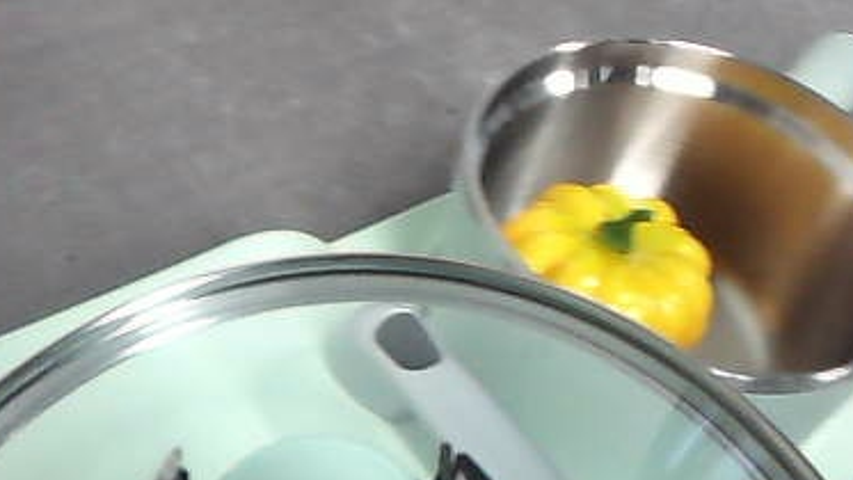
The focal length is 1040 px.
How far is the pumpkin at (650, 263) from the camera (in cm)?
37.7
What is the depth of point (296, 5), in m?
0.62
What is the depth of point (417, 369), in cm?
31.5
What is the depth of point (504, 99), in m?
0.37
